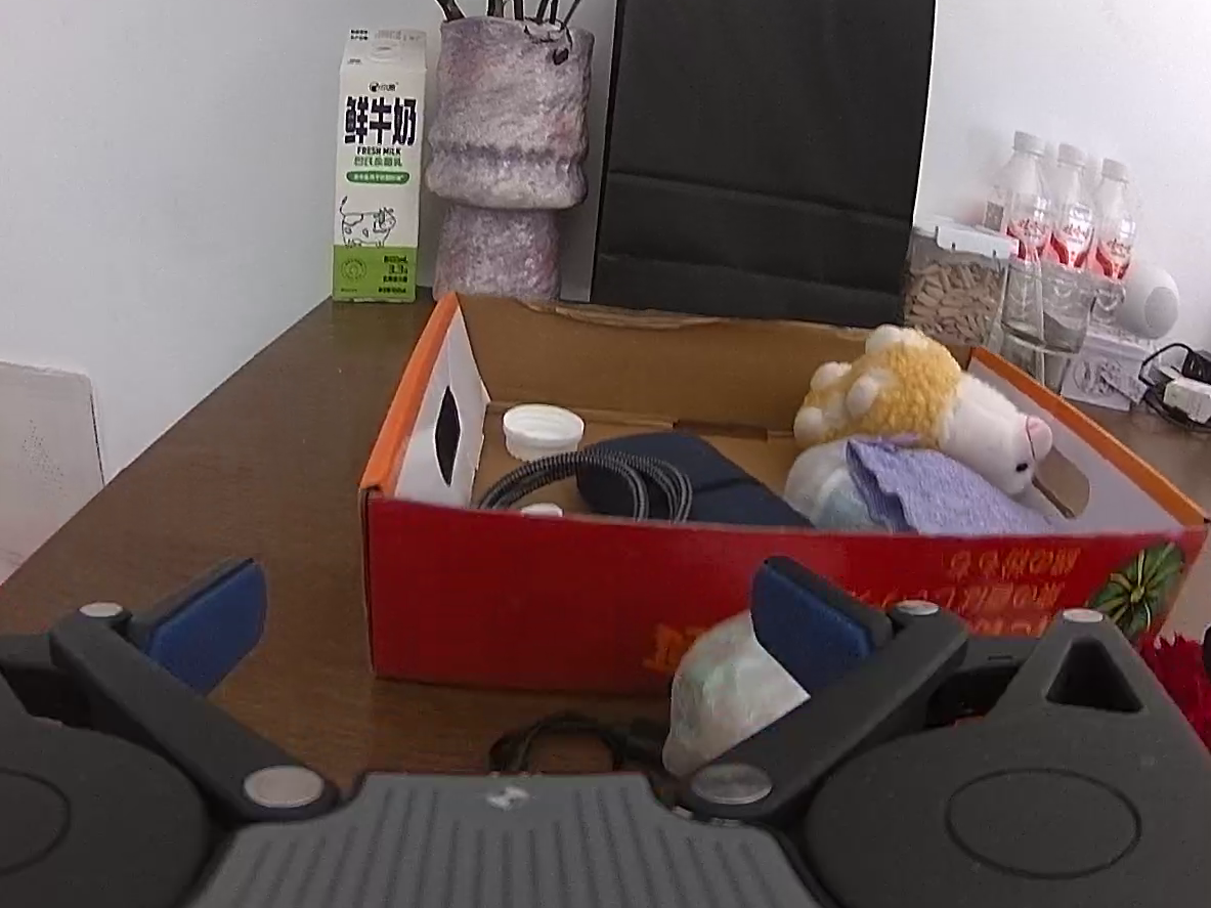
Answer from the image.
the milk carton at (382, 75) breadth ... 69mm
depth to the plush toy at (905, 385) ... 322mm
farther target (the plastic bag at (729, 690), the red cardboard box at (587, 602)) ... the red cardboard box
